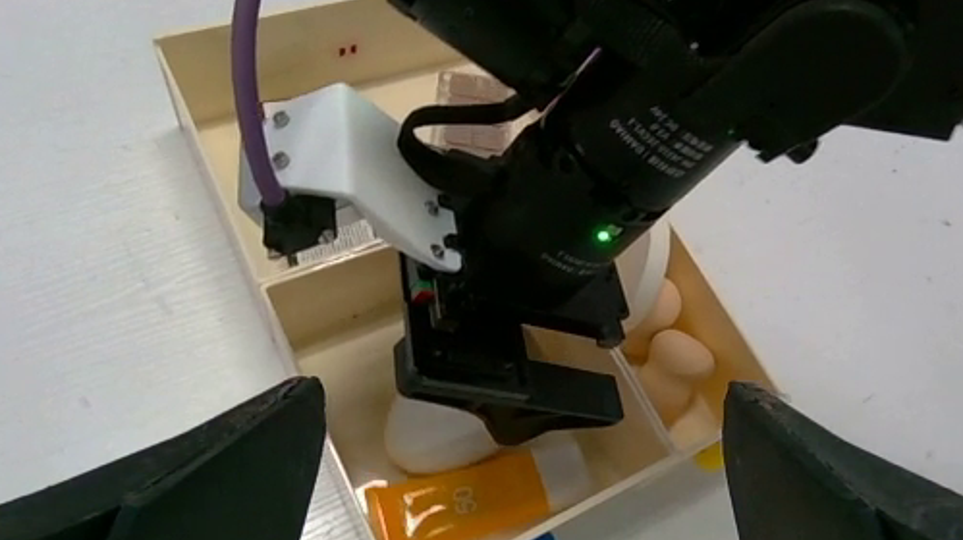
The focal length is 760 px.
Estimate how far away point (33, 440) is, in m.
0.38
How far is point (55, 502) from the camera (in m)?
0.08
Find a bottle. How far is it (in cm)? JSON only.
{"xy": [429, 434], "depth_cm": 40.4}
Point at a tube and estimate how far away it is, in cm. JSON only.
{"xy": [456, 515], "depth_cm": 39.1}
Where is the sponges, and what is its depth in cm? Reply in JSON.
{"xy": [680, 361], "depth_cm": 43.1}
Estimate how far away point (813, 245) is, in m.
0.55
